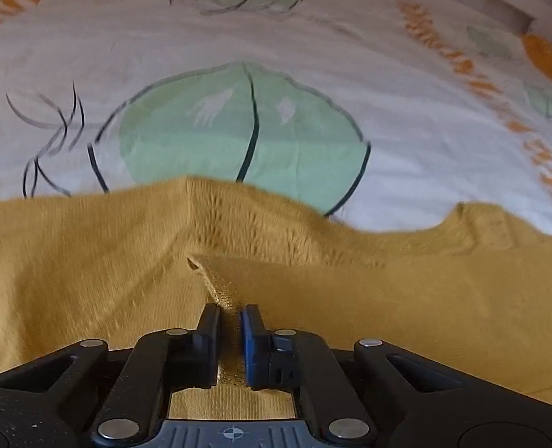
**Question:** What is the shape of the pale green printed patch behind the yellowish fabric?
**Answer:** Rounded, like a dome

**Question:** distance from camera to the sweater seen at <1, 283>? No need to be exact. Spell it out.
**Answer:** seventeen centimetres

**Question:** Say the depth of point <77, 266>. No need to be exact. Spell it out.
**Answer:** twenty centimetres

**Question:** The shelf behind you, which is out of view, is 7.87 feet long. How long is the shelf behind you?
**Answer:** 7.87 feet

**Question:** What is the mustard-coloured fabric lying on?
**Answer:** It is lying on a white cloth printed with a coloured pattern.

**Question:** For this image, determine the depth of point <19, 234>. No need to be exact. Spell it out.
**Answer:** twenty centimetres

**Question:** What is the Euclidean distance between point <518, 347> and the sweater seen at <1, 283>? No need to be exact. Spell it out.
**Answer:** thirty-two centimetres

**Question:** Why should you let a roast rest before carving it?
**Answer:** Resting helps the meat hold on to its juices when it is cut.

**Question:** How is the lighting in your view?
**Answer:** Rather dim and soft

